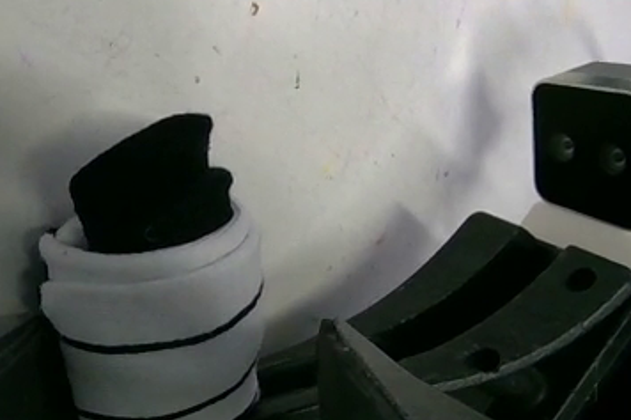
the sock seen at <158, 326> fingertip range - 0.6 inches
